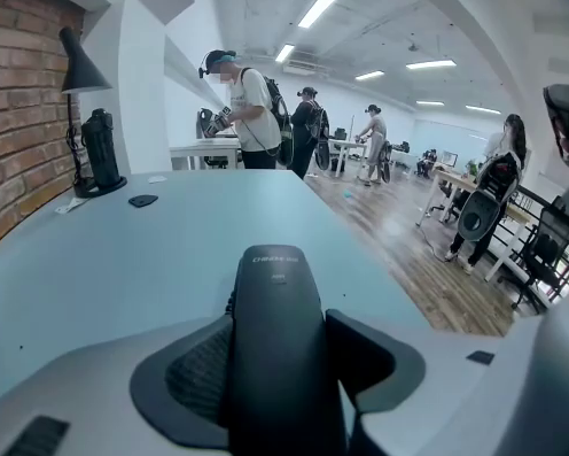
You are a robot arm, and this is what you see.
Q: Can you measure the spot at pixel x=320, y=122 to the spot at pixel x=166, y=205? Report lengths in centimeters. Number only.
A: 241.4
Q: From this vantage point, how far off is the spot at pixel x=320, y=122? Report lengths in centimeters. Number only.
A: 212.6
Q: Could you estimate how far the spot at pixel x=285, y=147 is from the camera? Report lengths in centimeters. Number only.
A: 155.3
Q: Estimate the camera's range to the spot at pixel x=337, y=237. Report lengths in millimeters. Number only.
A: 251
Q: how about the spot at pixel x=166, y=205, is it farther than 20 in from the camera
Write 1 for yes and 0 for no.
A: 0
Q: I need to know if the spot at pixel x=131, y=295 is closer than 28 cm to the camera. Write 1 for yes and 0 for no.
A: 1
